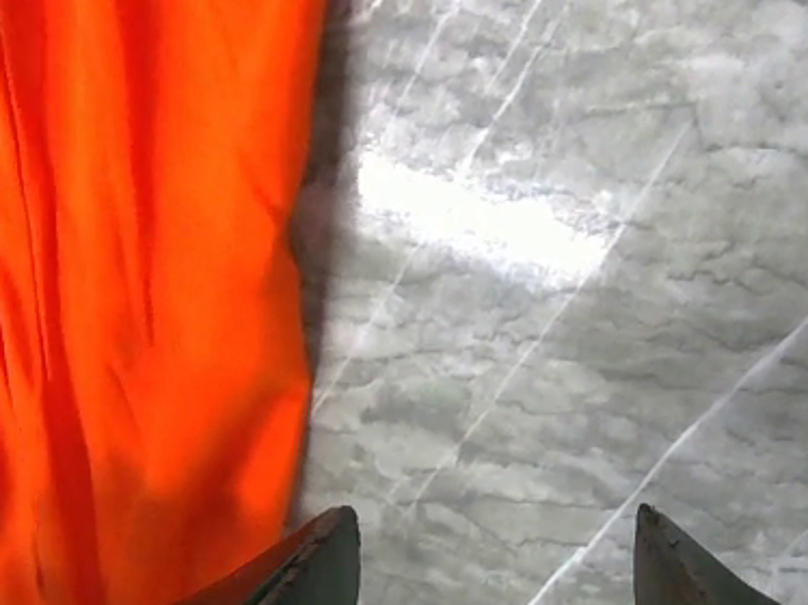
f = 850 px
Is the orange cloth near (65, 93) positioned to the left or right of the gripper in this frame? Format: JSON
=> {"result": "left"}
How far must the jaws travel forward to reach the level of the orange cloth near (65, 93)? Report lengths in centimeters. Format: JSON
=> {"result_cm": 10.6}
